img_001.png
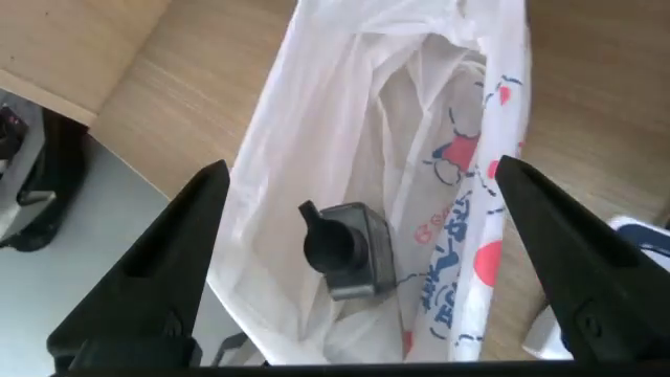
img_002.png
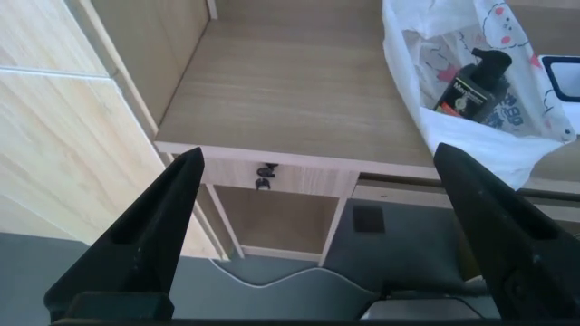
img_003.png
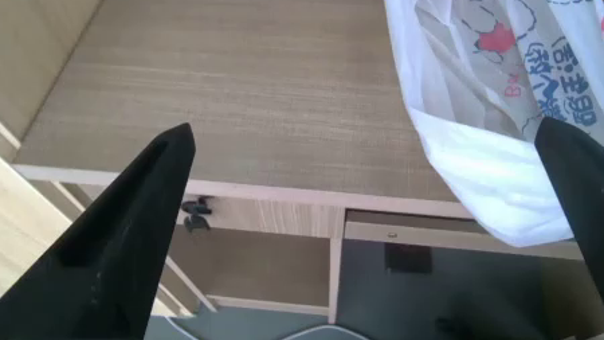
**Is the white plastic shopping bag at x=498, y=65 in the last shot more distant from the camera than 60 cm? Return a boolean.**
False

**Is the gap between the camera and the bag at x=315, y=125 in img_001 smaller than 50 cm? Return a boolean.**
True

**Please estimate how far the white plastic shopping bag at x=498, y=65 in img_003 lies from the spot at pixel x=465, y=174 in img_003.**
20 cm

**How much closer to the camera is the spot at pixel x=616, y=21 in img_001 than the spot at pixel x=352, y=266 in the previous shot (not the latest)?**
73 cm

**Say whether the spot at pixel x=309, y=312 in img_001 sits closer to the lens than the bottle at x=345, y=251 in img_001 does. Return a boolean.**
False

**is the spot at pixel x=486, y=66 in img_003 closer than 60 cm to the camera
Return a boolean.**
True

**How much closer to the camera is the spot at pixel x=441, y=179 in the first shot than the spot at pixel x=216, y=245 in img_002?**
58 cm

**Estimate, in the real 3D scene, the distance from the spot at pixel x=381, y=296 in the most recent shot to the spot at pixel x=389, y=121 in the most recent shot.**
70 cm

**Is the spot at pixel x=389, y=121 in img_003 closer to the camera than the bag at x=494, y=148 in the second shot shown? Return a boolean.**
False

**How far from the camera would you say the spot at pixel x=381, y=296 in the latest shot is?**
104 cm

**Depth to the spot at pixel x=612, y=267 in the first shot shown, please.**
7 cm

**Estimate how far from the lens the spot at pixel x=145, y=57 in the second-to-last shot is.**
40 cm

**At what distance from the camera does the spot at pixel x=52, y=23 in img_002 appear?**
30 cm

